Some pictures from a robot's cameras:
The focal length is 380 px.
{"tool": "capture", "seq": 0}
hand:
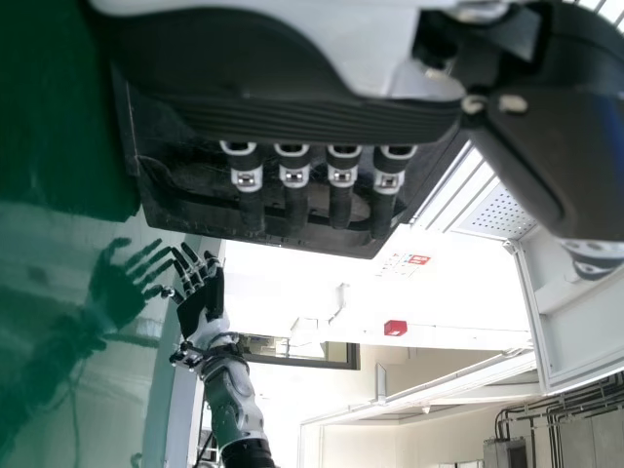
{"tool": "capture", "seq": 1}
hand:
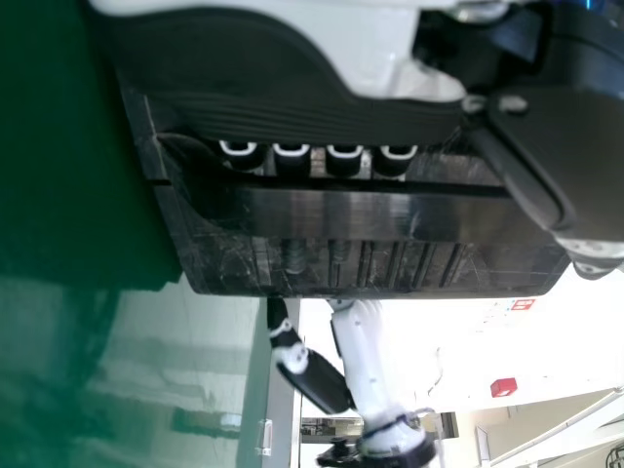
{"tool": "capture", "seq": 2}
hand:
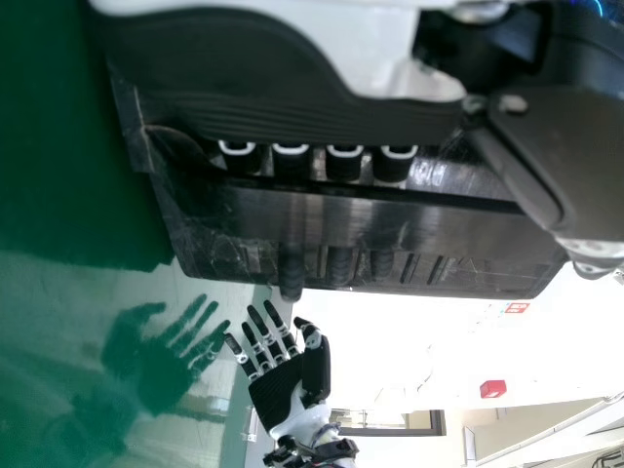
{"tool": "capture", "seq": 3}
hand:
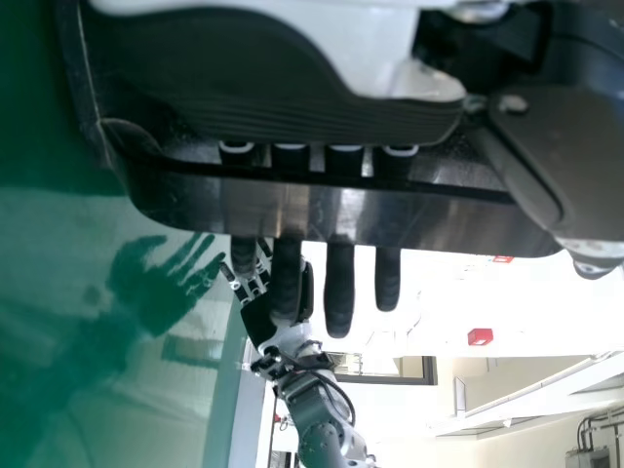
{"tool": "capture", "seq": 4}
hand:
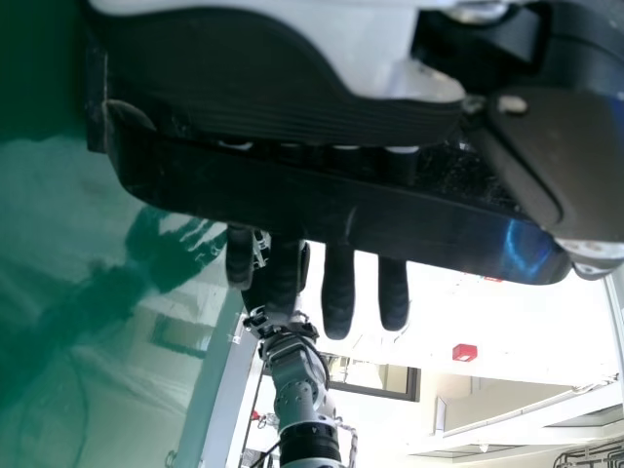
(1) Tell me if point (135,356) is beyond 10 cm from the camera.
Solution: Yes
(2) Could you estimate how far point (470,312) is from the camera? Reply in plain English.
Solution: Point (470,312) lies at roughly 109.4 cm from the camera.
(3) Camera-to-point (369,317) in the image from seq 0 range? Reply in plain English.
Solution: Point (369,317) in the image from seq 0 has a depth from the camera of 133.4 cm.
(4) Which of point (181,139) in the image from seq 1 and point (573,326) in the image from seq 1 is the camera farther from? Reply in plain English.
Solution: Of the two, point (181,139) in the image from seq 1 and point (573,326) in the image from seq 1, the farther is point (573,326) in the image from seq 1.
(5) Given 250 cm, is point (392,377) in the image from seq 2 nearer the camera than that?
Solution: Yes
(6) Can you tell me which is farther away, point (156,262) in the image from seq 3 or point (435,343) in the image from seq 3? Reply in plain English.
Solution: Seen from the camera, of point (156,262) in the image from seq 3 and point (435,343) in the image from seq 3 the further one is point (435,343) in the image from seq 3.
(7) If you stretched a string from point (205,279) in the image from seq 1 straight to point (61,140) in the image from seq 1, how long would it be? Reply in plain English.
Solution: The distance of point (205,279) in the image from seq 1 from point (61,140) in the image from seq 1 is about 12.2 cm.
